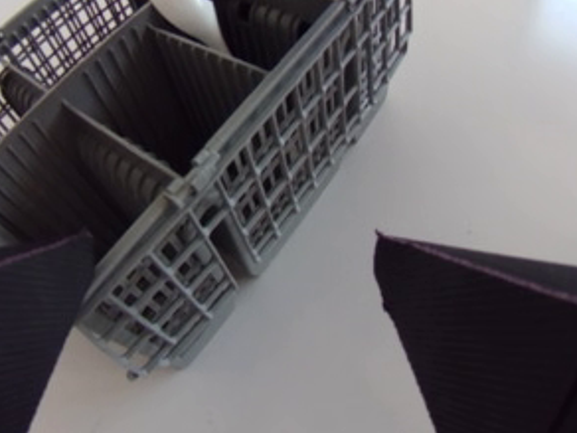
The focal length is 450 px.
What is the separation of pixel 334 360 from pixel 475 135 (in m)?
0.158

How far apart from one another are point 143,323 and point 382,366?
0.388 feet

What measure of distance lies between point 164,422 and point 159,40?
186 mm

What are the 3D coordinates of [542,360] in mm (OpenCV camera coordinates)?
(35, 21, 52)

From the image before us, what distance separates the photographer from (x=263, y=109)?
135mm

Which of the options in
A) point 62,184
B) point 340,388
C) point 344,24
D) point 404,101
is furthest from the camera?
point 404,101

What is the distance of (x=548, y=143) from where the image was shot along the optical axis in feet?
0.830

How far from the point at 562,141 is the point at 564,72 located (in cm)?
6.7

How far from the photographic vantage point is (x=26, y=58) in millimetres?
191

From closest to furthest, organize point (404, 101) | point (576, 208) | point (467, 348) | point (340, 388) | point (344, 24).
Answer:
point (467, 348) < point (344, 24) < point (340, 388) < point (576, 208) < point (404, 101)

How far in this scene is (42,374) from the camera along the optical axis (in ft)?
0.249

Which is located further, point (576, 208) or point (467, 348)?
point (576, 208)

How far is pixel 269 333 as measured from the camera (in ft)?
0.725

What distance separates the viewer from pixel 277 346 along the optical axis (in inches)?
8.57

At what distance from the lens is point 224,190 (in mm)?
139

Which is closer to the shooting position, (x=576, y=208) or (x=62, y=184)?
(x=62, y=184)

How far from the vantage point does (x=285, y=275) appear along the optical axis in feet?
0.768

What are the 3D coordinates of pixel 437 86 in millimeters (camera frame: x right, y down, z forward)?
(102, -84, 282)

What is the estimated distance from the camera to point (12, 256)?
6.7cm

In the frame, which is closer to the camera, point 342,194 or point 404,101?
point 342,194

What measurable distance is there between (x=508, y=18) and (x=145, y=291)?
33.2 centimetres

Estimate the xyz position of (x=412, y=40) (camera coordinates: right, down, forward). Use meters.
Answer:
(0.094, -0.125, 0.303)

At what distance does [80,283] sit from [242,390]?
136 mm
